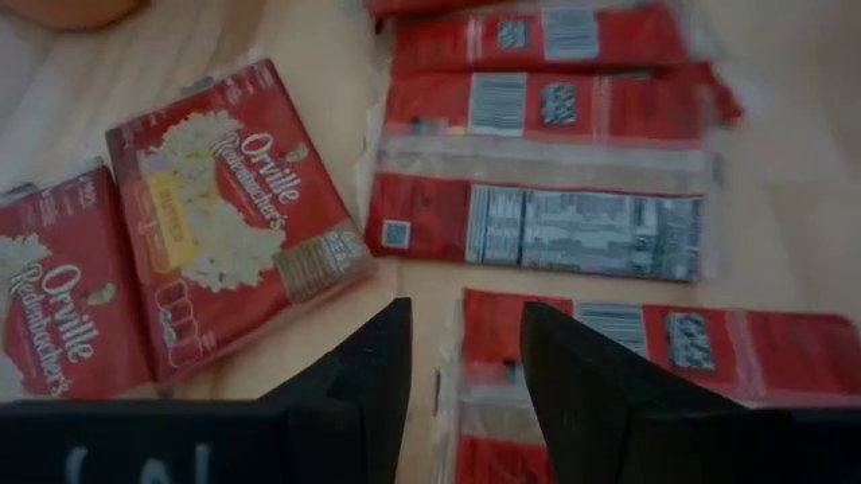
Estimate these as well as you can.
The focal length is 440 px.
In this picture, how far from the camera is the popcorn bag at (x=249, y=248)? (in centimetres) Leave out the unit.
20.9
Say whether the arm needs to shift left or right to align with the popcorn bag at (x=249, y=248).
left
